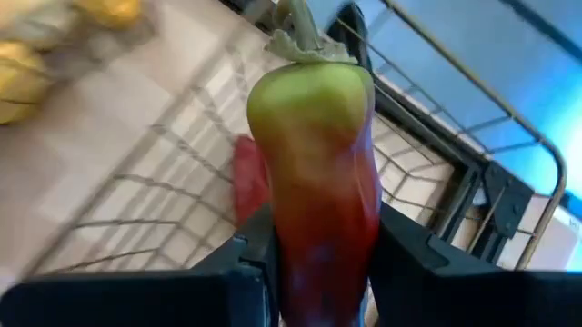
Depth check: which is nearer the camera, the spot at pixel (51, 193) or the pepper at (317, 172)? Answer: pepper at (317, 172)
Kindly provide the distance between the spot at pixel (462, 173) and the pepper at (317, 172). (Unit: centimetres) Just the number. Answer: 29.1
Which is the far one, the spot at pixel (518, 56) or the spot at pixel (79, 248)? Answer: spot at pixel (518, 56)
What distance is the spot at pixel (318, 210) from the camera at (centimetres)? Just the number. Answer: 7.5
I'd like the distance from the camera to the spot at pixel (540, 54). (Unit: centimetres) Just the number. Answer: 37.3
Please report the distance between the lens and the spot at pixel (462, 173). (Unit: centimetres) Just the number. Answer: 30.8
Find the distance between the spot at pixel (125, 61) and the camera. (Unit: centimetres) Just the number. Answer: 26.7
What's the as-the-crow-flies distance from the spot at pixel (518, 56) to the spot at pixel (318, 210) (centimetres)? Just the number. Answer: 42.3
